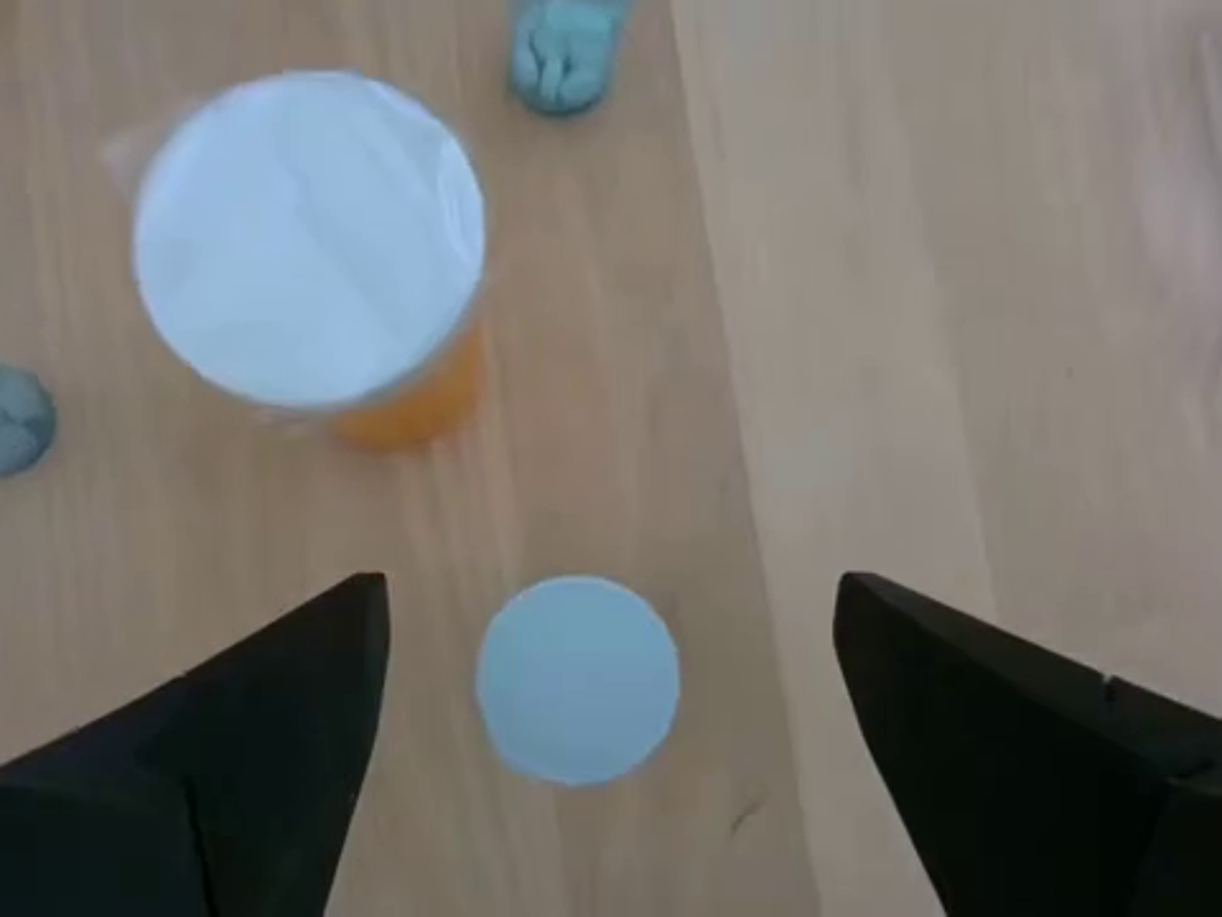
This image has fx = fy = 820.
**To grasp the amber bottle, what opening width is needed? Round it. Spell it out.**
four centimetres

